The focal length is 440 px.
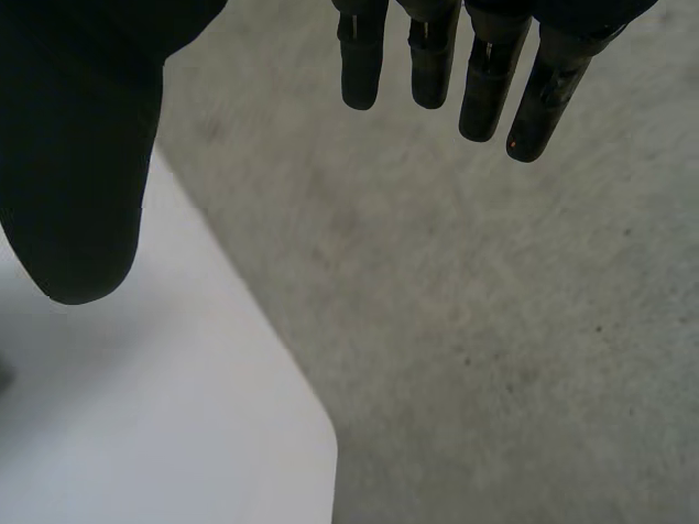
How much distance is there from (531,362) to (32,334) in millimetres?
557

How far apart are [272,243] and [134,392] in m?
0.29

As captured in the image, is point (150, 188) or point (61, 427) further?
point (150, 188)

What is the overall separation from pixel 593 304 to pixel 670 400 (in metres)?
0.18

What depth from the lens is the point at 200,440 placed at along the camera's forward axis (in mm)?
338

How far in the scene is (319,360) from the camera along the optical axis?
0.60m

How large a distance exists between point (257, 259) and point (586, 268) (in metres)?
0.42

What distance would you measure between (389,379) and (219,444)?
29.7 centimetres

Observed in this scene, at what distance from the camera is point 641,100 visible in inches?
19.81

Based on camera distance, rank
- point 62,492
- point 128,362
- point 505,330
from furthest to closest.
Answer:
point 505,330, point 128,362, point 62,492

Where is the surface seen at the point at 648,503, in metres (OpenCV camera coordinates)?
(0.436, 0.352, 0.634)

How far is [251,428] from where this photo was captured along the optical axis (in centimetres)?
41.4

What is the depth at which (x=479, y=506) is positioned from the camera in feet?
2.14

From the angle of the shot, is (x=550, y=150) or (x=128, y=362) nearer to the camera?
(x=128, y=362)

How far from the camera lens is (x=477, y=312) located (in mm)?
576

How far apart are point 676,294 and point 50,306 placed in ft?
2.20

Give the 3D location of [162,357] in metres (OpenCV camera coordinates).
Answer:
(-0.150, 0.076, 0.345)

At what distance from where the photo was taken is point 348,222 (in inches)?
21.82

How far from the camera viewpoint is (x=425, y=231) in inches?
21.78

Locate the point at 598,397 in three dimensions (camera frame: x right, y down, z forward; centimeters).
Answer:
(34.2, 18.7, 59.6)

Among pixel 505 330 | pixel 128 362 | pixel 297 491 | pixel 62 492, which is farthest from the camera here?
pixel 505 330

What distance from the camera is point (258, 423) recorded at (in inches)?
17.03
